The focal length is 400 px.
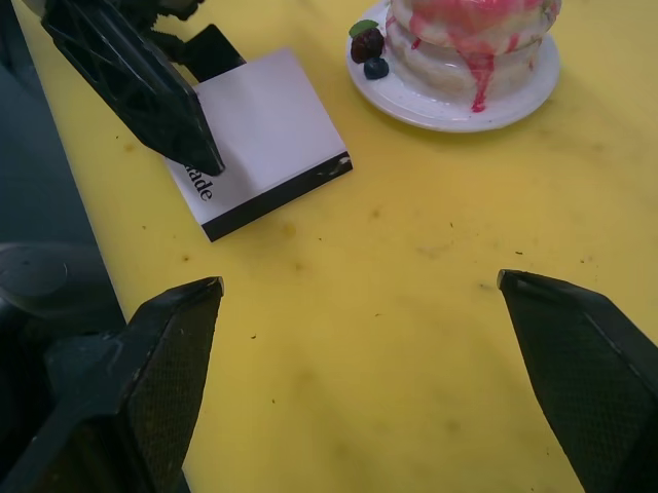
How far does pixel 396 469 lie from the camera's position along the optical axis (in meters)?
0.151

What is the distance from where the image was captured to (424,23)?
190 millimetres

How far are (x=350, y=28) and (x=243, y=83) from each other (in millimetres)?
105

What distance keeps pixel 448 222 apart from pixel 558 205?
0.186 ft

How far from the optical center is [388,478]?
150mm

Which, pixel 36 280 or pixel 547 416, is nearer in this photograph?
pixel 547 416

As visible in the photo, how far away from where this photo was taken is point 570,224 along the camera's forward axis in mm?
192

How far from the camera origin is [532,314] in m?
0.088

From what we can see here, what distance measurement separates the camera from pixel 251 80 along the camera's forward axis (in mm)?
203

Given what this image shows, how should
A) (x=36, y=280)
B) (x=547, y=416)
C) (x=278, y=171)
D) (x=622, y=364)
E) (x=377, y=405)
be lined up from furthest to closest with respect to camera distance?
(x=36, y=280)
(x=278, y=171)
(x=377, y=405)
(x=547, y=416)
(x=622, y=364)

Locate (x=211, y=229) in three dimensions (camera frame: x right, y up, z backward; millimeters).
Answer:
(-56, 8, -195)

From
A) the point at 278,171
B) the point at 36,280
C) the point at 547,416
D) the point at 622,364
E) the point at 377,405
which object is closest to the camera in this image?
the point at 622,364

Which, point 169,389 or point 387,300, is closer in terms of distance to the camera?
point 169,389

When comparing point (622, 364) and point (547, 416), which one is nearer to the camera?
point (622, 364)

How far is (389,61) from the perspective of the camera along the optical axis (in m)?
0.224

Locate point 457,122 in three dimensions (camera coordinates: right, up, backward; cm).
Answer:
(6.9, 6.5, -20.8)

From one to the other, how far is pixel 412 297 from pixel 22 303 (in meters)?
0.309

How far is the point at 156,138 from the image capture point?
0.487ft

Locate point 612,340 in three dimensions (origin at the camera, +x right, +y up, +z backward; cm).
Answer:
(4.7, -1.5, -6.5)

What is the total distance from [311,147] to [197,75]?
0.253ft

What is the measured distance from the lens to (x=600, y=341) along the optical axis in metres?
0.066

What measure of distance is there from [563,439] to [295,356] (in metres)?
0.113

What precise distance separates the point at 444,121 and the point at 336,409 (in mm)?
152
